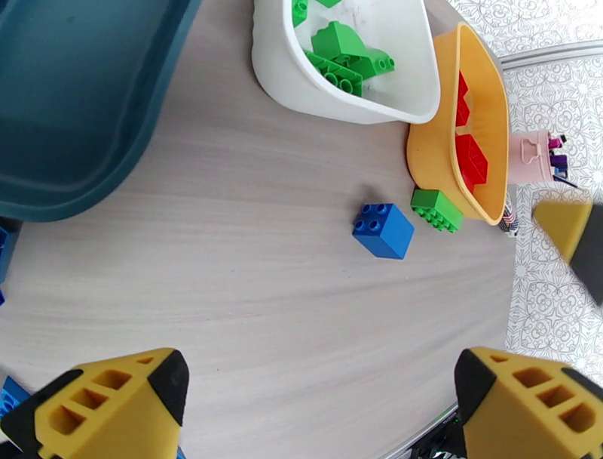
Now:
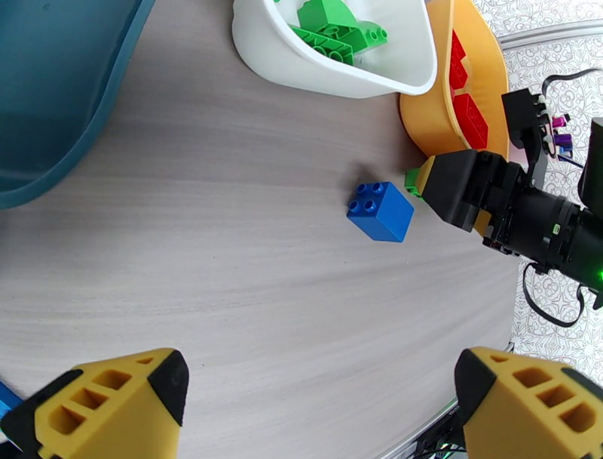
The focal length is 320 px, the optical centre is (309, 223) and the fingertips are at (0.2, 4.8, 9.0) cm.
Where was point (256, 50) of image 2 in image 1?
[273, 76]
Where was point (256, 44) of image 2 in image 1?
[274, 70]
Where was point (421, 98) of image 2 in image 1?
[423, 127]
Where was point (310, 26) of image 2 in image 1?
[323, 51]
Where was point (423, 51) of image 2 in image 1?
[428, 82]
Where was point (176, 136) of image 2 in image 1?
[197, 156]
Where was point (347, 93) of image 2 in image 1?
[355, 120]
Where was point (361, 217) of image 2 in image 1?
[366, 236]
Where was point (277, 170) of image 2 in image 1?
[289, 190]
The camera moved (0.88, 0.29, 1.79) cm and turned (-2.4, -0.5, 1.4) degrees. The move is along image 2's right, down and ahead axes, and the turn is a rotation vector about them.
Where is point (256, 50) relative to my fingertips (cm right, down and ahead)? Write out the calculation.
In image 1: (273, 76)
Lens distortion: too large to triangulate
Depth ≈ 16.6 cm
Right of the camera ≈ -3.2 cm
Down from the camera ≈ -10.3 cm
From the fingertips = (right, down, depth) − fingertips = (-3.2, -10.3, 16.6) − (0.2, 4.8, 9.0) = (-3.4, -15.1, 7.6) cm
Between the fingers? no
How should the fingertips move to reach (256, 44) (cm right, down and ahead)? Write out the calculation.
In image 1: (274, 70)
Lens distortion: too large to triangulate
Depth ≈ 16.1 cm
Right of the camera ≈ -3.1 cm
Down from the camera ≈ -10.4 cm
From the fingertips = (right, down, depth) − fingertips = (-3.1, -10.4, 16.1) − (0.2, 4.8, 9.0) = (-3.3, -15.2, 7.1) cm
Between the fingers? no
